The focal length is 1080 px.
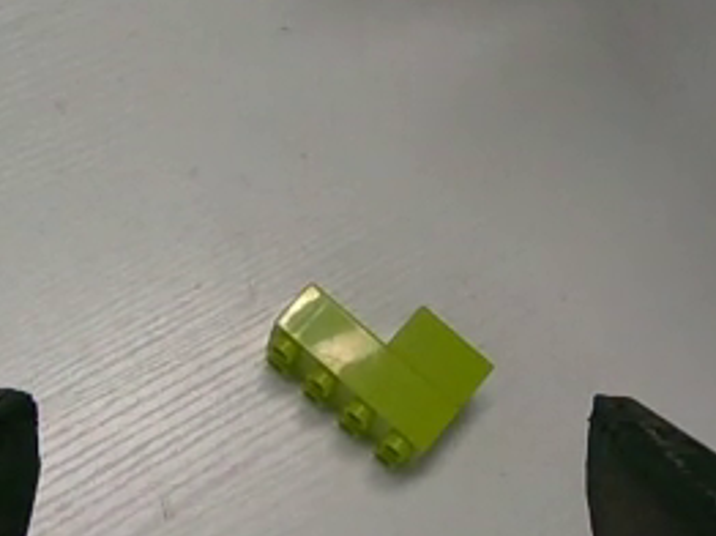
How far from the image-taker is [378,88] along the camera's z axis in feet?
1.37

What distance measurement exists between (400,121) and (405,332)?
0.327 ft

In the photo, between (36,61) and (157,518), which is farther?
(36,61)

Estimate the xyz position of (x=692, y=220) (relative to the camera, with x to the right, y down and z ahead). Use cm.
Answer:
(13.1, -1.9, 42.1)

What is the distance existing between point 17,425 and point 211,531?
0.22 metres

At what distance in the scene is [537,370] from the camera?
388 mm

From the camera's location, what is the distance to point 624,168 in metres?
0.42

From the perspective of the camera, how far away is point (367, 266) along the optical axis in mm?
391

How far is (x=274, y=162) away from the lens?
399 mm

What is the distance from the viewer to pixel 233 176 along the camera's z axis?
39.4 centimetres

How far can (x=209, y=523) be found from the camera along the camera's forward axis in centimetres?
34.9

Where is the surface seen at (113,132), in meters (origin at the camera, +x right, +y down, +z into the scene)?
(-0.089, -0.049, 0.392)

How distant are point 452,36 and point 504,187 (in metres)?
0.07

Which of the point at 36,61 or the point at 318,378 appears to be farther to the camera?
the point at 36,61

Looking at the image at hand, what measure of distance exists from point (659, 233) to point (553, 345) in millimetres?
66

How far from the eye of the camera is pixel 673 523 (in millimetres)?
108

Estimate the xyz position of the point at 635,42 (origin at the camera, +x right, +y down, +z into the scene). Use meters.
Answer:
(0.115, -0.093, 0.447)

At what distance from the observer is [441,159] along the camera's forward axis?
41.2 cm

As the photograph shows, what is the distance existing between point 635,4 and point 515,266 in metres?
0.14

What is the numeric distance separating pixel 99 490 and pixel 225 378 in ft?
0.18

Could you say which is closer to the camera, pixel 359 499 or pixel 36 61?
pixel 359 499
